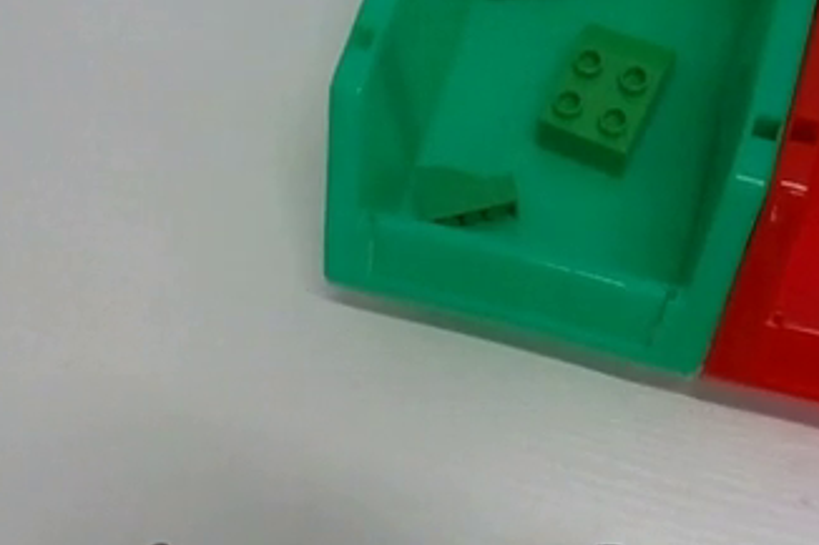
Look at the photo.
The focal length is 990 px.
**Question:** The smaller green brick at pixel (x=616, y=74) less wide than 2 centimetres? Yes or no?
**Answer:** No

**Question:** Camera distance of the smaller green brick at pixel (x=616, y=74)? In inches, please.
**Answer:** Approx. 12.8 inches

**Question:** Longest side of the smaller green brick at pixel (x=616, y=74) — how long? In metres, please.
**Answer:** Approx. 0.046 metres

